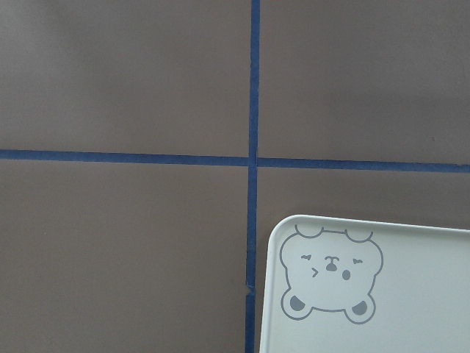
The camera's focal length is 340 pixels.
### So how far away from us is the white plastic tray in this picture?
0.366 meters

